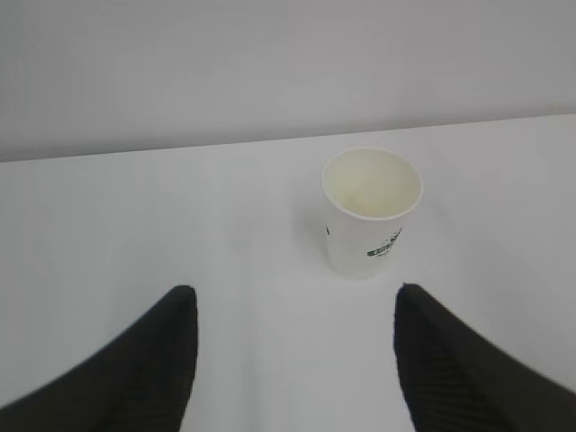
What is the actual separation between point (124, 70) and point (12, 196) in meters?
0.20

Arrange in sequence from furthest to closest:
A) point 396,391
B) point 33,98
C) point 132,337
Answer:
point 33,98 → point 396,391 → point 132,337

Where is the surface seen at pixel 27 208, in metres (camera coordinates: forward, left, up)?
(0.504, 0.294, -0.008)

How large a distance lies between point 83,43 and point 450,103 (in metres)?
0.46

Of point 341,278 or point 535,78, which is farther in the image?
point 535,78

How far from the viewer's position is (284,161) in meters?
0.56

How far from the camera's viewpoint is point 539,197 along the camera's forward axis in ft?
1.69

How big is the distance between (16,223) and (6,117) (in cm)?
13.9

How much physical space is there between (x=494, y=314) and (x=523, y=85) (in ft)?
1.09

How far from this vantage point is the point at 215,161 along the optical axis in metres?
0.56

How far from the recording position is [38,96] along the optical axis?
1.696 feet

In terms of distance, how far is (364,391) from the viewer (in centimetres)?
37.4

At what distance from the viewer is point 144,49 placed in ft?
1.58

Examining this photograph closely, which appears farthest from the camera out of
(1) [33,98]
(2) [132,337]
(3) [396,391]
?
(1) [33,98]

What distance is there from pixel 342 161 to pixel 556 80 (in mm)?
380

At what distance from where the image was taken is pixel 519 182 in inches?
20.96

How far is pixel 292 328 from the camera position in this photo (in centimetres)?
41.0

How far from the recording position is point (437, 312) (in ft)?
0.33

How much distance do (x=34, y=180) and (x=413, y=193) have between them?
17.23 inches

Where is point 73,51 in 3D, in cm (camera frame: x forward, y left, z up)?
(47.6, 22.9, 15.9)

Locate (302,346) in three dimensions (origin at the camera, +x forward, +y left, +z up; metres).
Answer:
(0.399, -0.013, -0.130)

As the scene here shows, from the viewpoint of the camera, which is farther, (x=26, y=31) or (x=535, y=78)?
(x=535, y=78)
